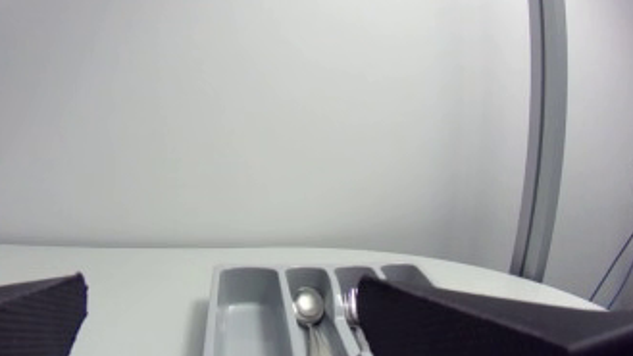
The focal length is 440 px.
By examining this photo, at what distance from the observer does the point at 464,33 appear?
853 mm

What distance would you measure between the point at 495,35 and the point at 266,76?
51.5 centimetres

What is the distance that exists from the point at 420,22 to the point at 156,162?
0.581 metres

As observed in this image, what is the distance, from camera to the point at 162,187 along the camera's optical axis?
0.765 m

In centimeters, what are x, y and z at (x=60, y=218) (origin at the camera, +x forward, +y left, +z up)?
(72.7, 48.1, -8.0)

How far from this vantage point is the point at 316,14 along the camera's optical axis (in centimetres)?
77.3

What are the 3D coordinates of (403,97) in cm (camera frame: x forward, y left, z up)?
(84.4, -17.4, 15.6)

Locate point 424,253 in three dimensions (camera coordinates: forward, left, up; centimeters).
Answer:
(92.4, -23.7, -16.0)

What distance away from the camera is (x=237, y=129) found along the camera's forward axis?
77.9 centimetres

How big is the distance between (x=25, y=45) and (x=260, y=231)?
57.5 centimetres

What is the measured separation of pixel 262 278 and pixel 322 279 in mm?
79

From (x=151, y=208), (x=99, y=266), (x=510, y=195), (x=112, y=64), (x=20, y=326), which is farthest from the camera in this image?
(x=510, y=195)

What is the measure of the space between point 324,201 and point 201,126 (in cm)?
27.3

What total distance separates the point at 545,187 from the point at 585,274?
0.599m

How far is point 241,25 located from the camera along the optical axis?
74.4cm

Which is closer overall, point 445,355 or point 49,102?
point 445,355

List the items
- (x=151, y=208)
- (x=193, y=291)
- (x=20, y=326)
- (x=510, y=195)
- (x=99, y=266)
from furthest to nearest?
(x=510, y=195) → (x=151, y=208) → (x=99, y=266) → (x=193, y=291) → (x=20, y=326)

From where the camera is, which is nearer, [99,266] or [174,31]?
[99,266]

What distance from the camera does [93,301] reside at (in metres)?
0.532

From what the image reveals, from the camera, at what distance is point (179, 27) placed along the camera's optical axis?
0.718 meters

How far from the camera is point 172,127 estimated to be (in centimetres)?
74.9

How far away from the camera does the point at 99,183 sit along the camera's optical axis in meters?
0.734

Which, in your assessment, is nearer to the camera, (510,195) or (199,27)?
(199,27)
